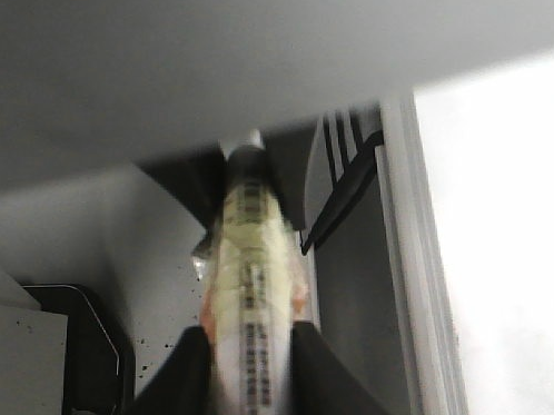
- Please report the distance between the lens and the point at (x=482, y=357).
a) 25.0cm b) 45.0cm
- a
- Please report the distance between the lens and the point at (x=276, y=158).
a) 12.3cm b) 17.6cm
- a
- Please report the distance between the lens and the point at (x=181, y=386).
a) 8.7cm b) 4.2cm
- a
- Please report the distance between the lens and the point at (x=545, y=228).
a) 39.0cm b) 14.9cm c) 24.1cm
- c
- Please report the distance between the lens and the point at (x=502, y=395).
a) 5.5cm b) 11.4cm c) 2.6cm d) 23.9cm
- d
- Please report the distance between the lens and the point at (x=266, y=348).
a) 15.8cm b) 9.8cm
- b
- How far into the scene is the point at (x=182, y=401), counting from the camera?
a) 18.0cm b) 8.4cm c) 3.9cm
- b
